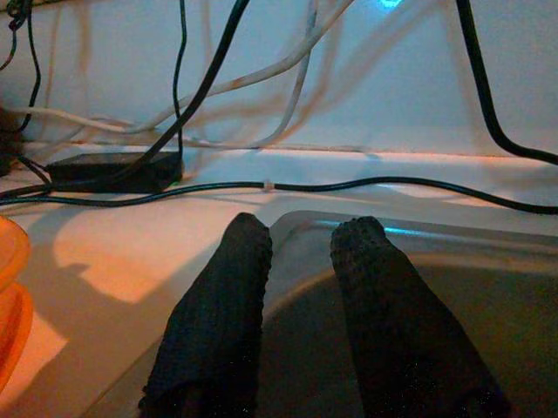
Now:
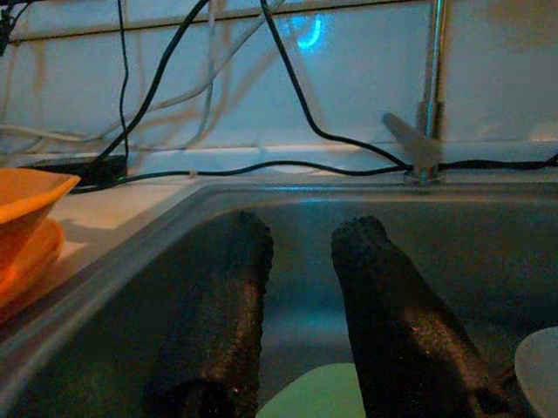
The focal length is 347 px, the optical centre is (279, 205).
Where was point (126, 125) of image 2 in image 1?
[180, 114]
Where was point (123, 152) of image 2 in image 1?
[177, 149]
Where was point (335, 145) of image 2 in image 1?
[503, 159]
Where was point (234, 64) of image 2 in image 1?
[344, 22]
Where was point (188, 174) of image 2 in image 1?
[262, 187]
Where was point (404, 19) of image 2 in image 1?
out of view
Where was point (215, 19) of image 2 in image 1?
out of view
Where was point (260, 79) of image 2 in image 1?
[385, 48]
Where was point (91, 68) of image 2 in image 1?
[143, 32]
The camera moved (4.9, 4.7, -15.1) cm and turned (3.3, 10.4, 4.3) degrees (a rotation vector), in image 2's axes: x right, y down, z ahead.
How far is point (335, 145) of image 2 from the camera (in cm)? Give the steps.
In image 1: (503, 159)
Lens distortion: small
Corrected for the turn = (503, 159) rotated by (-3.3, -10.4, -4.3) degrees = (418, 170)
Disparity in x = 418 - 335 = 83 px
Pixels from centre = 418 - 279 = 139 px
Depth = (focal length · move right - pixels from centre · move ahead) / disparity = (347 · 4.9 - 139 · (-15.1)) / 83 = (1700.3 - (-2098.9)) / 83 = 3799.2 / 83 = 45.8 cm
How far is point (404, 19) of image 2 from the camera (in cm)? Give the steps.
In image 1: out of view, so can't triangulate
Estimated depth ≈ 39.2 cm
